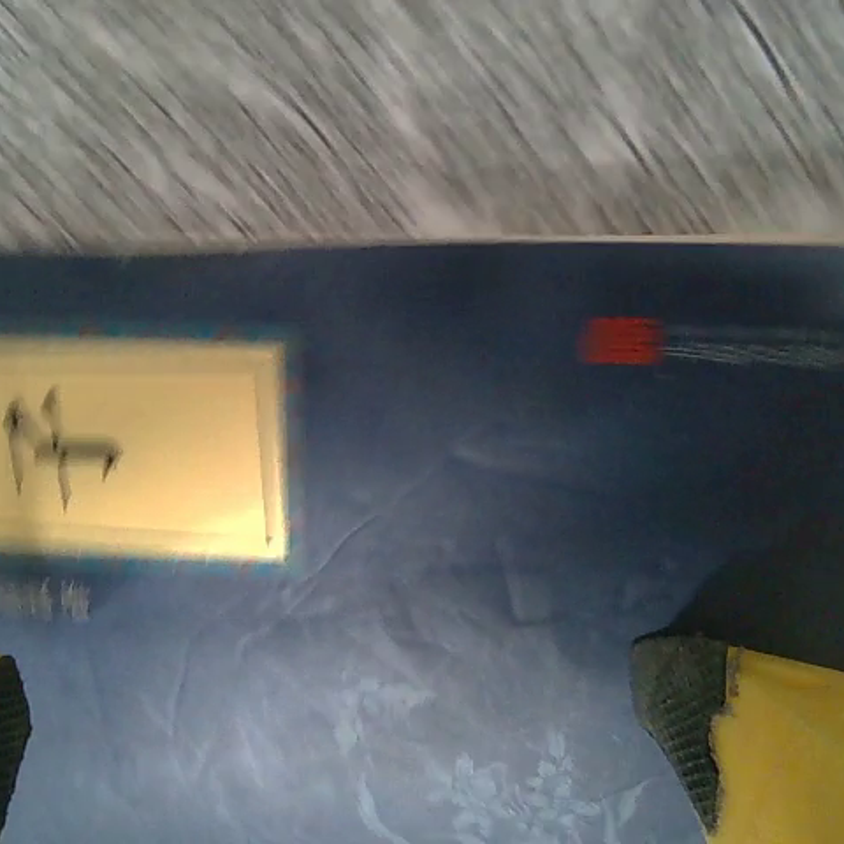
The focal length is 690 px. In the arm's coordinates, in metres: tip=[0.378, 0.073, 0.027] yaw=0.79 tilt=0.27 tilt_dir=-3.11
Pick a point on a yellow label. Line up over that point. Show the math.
Yellow label: pixel (34, 449)
Going straight down, the gripper lands at: (362, 630)
Offset right in the image ≈ -0.051 m
Offset up in the image ≈ 0.028 m
Image right, in the arm's axes = (cos(yaw), sin(yaw)) = (cos(0.79), sin(0.79)) = (0.704, 0.710)
Image up, in the arm's axes = (-sin(yaw), cos(yaw)) = (-0.710, 0.704)
Move = offset right × image right + offset up × image up = -0.051 × (0.704, 0.710) + 0.028 × (-0.710, 0.704) = (-0.056, -0.016) m
Goal = tip + move = (0.378, 0.073) + (-0.056, -0.016) = (0.322, 0.057) m
Length of the move = √((-0.056)² + (-0.016)²) = 0.058 m
Lined up before moving (within 0.02 m)? 0.058 ≥ 0.02, so no
